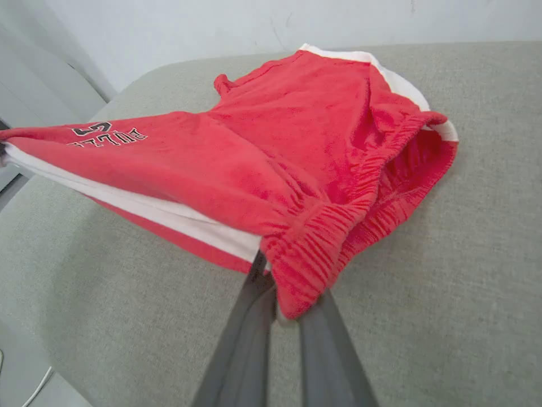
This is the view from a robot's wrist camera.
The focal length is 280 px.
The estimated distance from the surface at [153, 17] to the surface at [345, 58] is 59 centimeters.
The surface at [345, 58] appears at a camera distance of 31 centimeters.
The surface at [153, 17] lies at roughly 68 centimeters from the camera.
